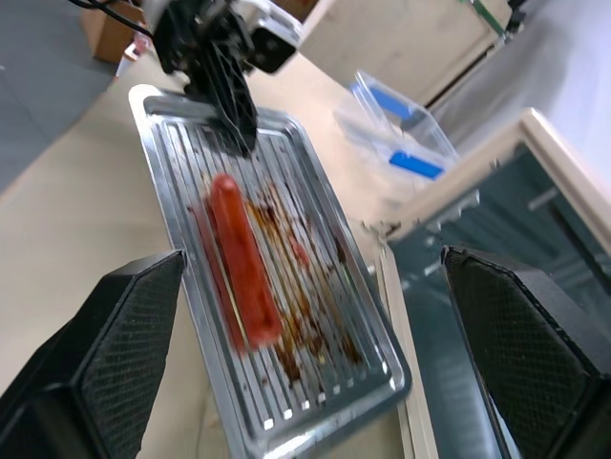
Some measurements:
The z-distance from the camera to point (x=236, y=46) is 262 mm.
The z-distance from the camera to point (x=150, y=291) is 80 mm.
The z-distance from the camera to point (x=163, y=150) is 229 mm.
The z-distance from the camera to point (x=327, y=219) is 297 mm.
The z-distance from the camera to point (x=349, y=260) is 288 mm.
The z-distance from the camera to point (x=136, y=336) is 72 mm.
